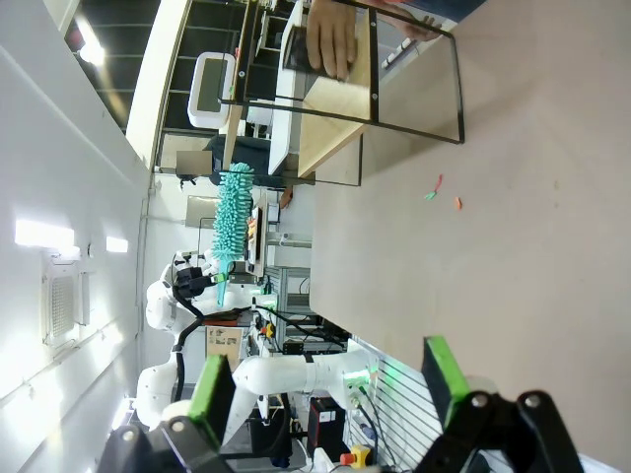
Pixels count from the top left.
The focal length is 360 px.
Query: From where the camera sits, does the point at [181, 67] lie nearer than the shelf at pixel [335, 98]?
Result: no
